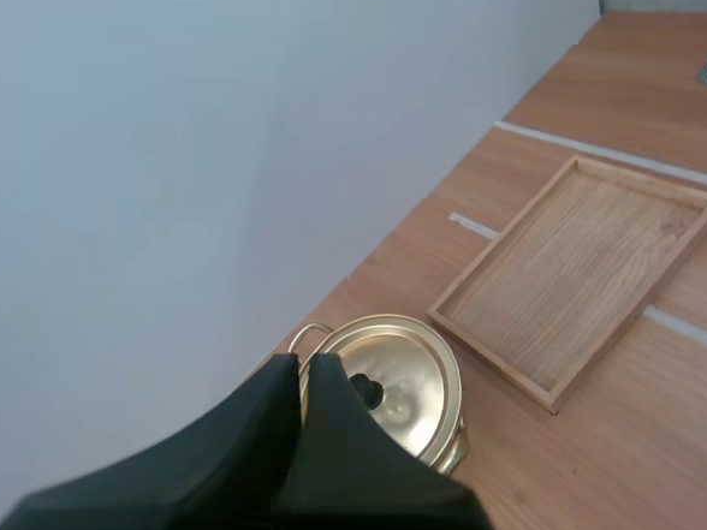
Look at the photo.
Q1. What's the length of the vector from point (x=196, y=460) to point (x=437, y=149)? Give it in cm. Roughly is fine.
A1. approximately 59 centimeters

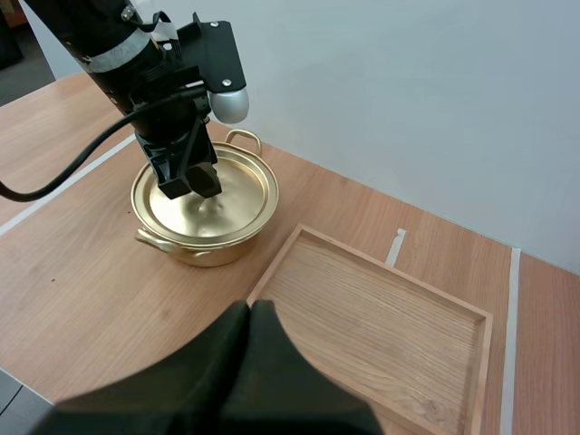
Q2. What's the length of the vector from point (x=556, y=389) to point (x=17, y=159)? Give it in cm. Roughly is fine.
A2. approximately 75 centimeters

